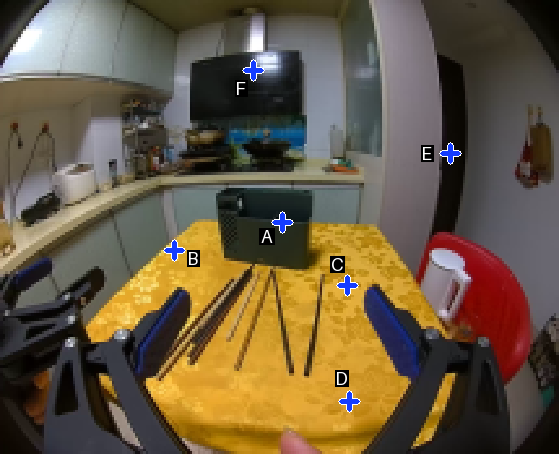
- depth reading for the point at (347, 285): 0.416 m
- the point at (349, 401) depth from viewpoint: 0.190 m
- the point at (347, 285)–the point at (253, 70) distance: 1.540 m
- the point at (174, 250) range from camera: 0.566 m
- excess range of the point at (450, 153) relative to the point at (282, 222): 0.917 m
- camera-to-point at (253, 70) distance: 1.239 m
